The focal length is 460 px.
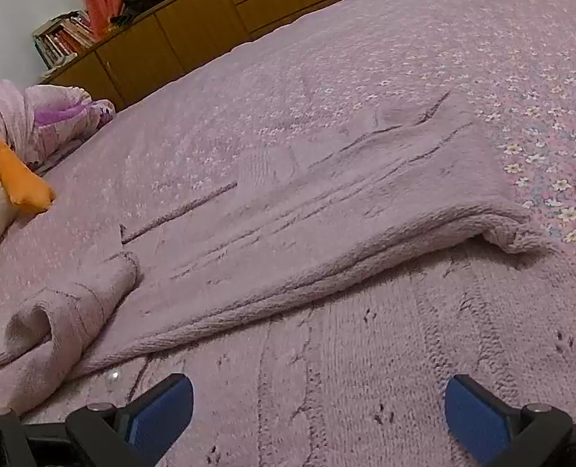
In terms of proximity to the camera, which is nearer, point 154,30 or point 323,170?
point 323,170

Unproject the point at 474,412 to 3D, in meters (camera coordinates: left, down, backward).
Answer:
(-0.045, 0.043, -0.101)

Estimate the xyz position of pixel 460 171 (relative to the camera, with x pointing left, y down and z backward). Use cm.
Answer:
(-9.1, -3.4, -23.3)

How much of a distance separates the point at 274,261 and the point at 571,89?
0.806ft

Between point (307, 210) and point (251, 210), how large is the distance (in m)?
0.060

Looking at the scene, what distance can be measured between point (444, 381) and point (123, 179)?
0.611 meters

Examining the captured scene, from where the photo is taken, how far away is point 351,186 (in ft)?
0.961

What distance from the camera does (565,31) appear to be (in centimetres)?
37.6

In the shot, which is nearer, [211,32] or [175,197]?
[175,197]

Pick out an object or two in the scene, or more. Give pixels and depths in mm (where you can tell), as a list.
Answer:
- sleeve cuff (70, 312): 263 mm
- mauve knitted sweater (319, 231)

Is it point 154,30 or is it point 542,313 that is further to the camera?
point 154,30

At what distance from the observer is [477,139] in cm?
26.1

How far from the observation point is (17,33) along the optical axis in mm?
2416

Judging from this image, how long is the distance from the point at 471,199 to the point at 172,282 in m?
0.198

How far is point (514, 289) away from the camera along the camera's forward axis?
167 mm

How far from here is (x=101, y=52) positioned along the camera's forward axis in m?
2.418

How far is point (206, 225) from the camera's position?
0.369m

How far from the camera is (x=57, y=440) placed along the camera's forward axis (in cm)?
7.8
